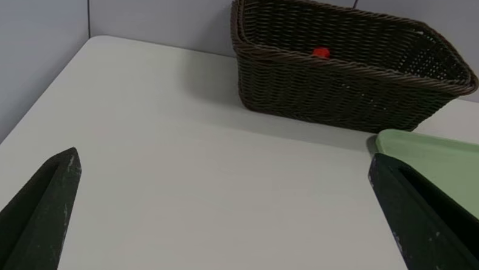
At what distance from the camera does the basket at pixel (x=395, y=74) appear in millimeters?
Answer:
434 millimetres
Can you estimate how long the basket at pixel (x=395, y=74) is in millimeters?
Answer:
271 millimetres
